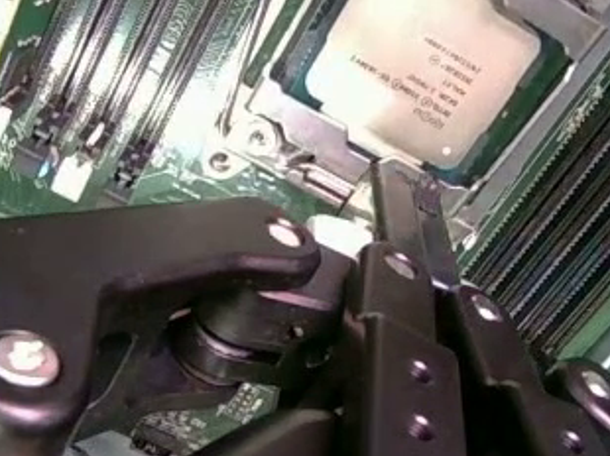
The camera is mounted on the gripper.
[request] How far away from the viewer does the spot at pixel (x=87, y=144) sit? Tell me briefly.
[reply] 18.4 cm.
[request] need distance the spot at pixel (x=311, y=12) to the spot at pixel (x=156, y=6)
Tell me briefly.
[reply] Approximately 3.5 cm.
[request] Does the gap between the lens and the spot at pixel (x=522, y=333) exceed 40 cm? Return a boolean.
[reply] false
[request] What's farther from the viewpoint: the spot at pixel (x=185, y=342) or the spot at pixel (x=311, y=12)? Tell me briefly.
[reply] The spot at pixel (x=311, y=12) is further.
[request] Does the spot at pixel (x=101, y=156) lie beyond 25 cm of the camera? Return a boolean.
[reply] false
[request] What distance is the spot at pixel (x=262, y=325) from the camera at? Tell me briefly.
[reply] Its depth is about 10.9 cm.
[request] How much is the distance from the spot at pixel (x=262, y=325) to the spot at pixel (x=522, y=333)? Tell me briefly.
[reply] Close to 12.6 cm.
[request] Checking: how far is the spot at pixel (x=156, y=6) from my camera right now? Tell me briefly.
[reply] It's roughly 17.8 cm from the lens.
